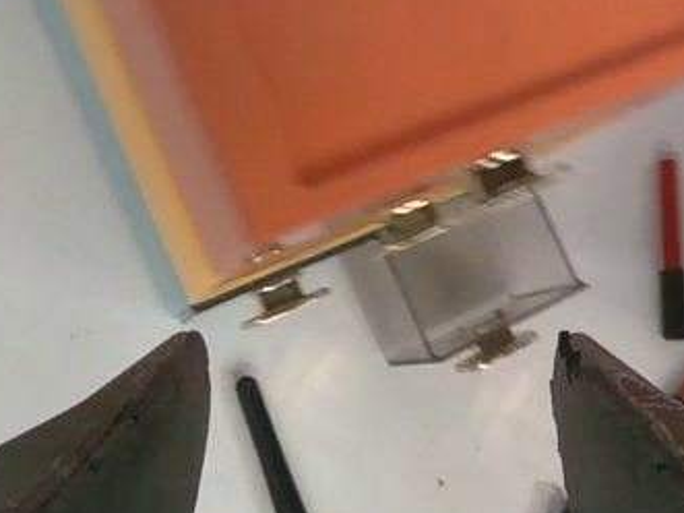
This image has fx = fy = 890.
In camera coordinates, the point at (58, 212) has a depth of 40 centimetres.
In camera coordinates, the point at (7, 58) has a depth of 41 centimetres.
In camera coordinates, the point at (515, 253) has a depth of 46 centimetres.
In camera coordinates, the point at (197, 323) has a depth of 41 centimetres.
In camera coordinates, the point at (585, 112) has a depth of 23 centimetres.
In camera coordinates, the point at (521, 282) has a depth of 46 centimetres.
